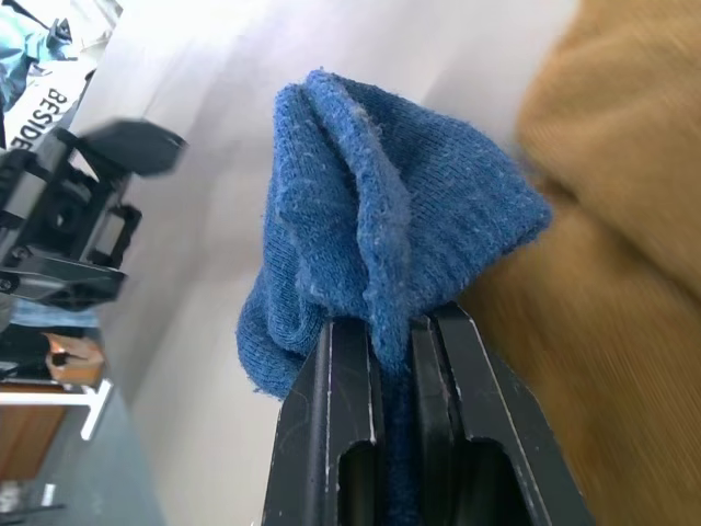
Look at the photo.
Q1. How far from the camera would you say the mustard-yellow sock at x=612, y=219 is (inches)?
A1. about 3.4 inches

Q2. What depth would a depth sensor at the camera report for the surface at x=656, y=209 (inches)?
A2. about 3.1 inches

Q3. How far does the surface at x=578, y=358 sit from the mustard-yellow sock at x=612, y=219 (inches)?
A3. about 1.1 inches

